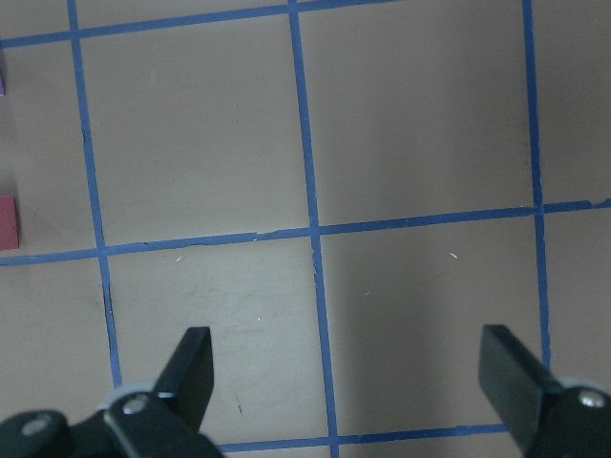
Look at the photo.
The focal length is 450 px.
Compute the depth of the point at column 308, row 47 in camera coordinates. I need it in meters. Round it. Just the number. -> 0.48
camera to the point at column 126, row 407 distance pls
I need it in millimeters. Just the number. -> 96
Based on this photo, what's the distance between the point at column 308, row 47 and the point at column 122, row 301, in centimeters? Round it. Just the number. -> 35
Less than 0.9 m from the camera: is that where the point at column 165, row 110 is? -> yes
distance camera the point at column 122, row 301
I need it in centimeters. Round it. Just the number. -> 51
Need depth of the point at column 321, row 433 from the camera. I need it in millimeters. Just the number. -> 507
